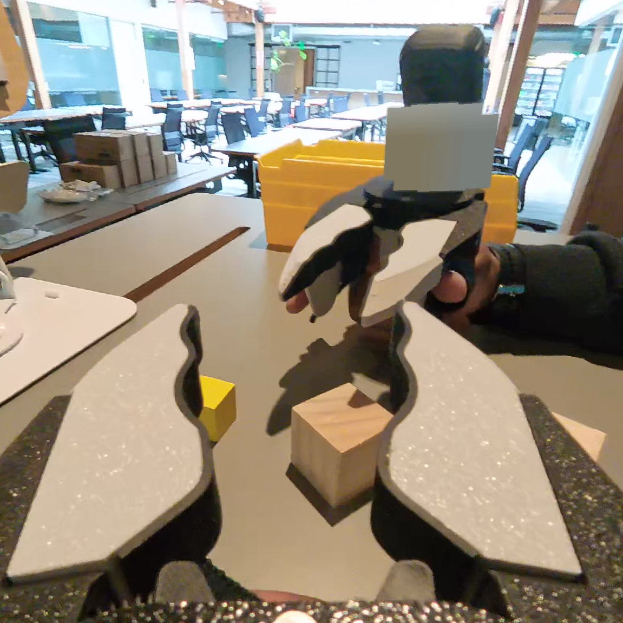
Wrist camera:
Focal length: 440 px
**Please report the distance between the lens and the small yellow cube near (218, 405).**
235 mm

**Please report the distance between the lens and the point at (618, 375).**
327 mm

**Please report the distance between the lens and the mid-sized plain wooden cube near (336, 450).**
190 mm

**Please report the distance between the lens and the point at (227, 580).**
171 mm

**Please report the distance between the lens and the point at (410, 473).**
74 mm

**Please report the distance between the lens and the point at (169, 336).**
108 mm

